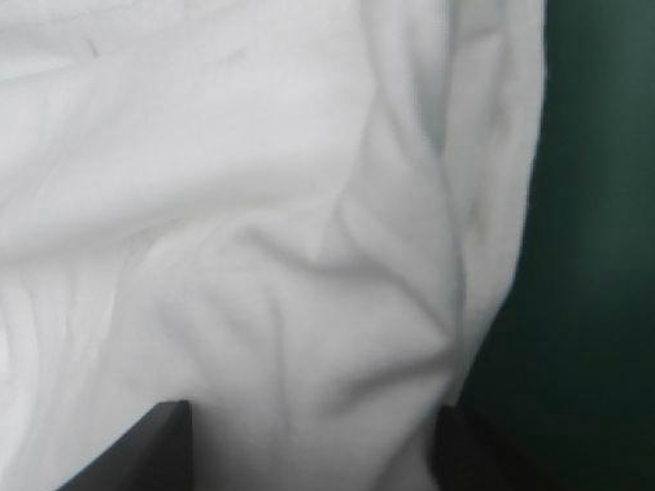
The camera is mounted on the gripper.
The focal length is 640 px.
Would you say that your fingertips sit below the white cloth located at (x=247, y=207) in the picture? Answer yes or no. Yes.
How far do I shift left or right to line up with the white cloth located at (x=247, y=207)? Left by 1.3 centimeters.
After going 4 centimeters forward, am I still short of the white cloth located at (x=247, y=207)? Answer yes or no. No.
